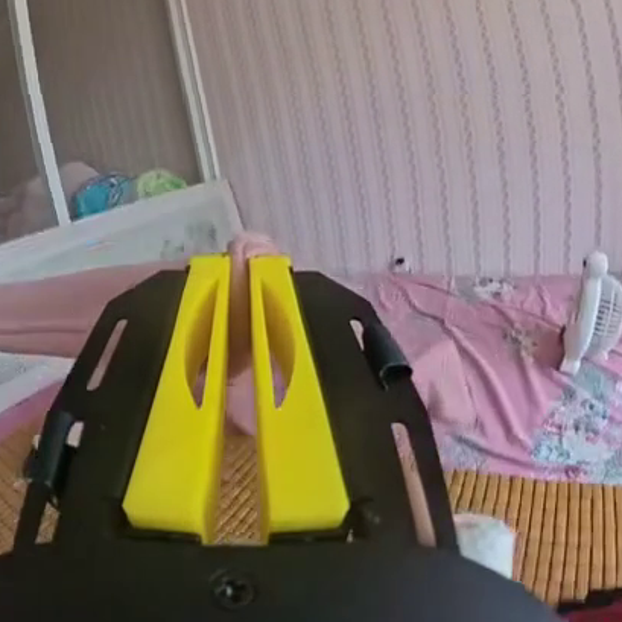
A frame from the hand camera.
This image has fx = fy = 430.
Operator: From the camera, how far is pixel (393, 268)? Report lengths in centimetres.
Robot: ~191.4 centimetres
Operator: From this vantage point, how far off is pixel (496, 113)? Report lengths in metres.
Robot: ~1.451 metres
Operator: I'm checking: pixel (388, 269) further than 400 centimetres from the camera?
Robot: no
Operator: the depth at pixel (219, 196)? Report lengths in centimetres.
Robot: ~200.7 centimetres
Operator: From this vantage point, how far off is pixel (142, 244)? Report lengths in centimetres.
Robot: ~161.6 centimetres
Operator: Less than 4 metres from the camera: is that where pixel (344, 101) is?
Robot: yes
